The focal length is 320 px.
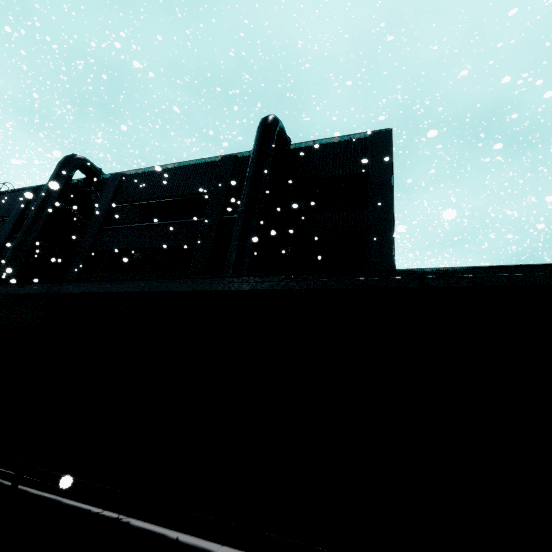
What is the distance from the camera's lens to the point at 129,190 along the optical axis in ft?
64.5

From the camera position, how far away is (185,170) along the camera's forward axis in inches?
738

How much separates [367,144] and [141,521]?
1574cm

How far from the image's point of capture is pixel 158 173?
1946cm

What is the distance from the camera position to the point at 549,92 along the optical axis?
6253mm

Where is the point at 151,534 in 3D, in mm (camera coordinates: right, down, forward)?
(-2287, 4758, 5937)

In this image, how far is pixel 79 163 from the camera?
20795mm

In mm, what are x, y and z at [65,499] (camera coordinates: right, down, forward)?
(-4658, 4950, 7190)

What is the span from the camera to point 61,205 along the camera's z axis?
21.4m

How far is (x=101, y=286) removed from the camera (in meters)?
5.42

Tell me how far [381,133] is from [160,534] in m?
16.1

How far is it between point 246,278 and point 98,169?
73.4ft

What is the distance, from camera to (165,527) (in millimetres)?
6289

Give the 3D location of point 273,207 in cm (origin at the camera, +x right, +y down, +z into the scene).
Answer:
(-11, -331, 1544)

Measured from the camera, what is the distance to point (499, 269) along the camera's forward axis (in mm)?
3314
